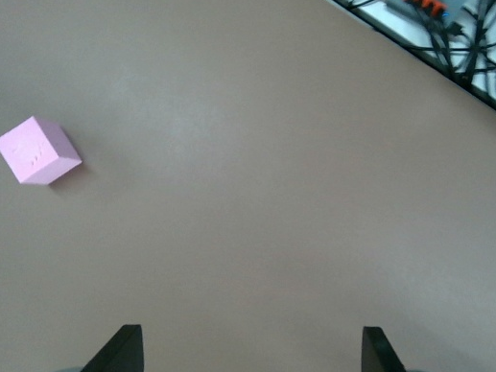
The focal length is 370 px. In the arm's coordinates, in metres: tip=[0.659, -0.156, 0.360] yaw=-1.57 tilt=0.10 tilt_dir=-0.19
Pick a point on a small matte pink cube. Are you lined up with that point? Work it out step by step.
Small matte pink cube: pixel (36, 150)
Spot straight below the gripper: (264, 254)
Error right in the picture ≈ -0.284 m
Error up in the picture ≈ 0.144 m
Picture right, in the arm's axes = (cos(yaw), sin(yaw)) = (cos(-1.57), sin(-1.57)) = (0.001, -1.000)
Picture up, in the arm's axes = (-sin(yaw), cos(yaw)) = (1.000, 0.001)
Move = error right · picture right + error up · picture up = -0.284 · (0.001, -1.000) + 0.144 · (1.000, 0.001) = (0.144, 0.284) m
Goal = tip + move = (0.659, -0.156) + (0.144, 0.284) = (0.803, 0.128) m
Distance to move = √(0.144² + 0.284²) = 0.318 m
Lined up (within 0.02 m)? 0.318 ≥ 0.02, so no
